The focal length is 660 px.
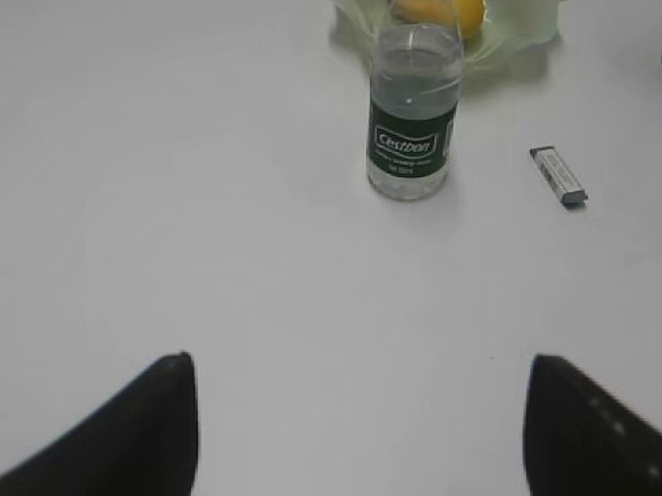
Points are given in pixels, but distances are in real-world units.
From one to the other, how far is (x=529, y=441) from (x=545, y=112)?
0.467 metres

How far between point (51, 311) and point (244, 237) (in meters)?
0.127

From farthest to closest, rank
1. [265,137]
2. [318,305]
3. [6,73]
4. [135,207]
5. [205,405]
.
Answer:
[6,73] → [265,137] → [135,207] → [318,305] → [205,405]

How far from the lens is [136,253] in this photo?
0.445 metres

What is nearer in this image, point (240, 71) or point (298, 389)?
point (298, 389)

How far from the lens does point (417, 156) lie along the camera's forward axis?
1.449 ft

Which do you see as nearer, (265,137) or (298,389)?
(298,389)

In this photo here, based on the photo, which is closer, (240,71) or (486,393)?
(486,393)

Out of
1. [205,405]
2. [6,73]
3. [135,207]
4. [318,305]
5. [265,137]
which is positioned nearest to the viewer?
[205,405]

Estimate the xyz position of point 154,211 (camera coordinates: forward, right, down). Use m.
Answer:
(0.468, -0.124, -0.026)

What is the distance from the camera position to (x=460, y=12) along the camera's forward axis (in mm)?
561

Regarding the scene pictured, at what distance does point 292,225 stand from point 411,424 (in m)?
0.162

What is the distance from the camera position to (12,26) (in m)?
0.612

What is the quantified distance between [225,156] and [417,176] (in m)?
0.150

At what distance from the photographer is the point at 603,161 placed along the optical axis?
1.646ft

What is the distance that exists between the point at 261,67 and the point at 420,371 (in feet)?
1.039

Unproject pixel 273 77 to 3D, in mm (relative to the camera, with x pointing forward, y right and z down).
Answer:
(566, -49, -147)

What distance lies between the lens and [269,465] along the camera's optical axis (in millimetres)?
354

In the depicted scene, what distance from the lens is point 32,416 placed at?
0.373m

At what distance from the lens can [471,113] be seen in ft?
1.766

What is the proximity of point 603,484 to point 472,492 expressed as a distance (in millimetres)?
276

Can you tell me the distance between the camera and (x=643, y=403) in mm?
376

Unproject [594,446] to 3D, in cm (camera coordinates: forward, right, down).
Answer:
(9.0, 3.6, 2.7)
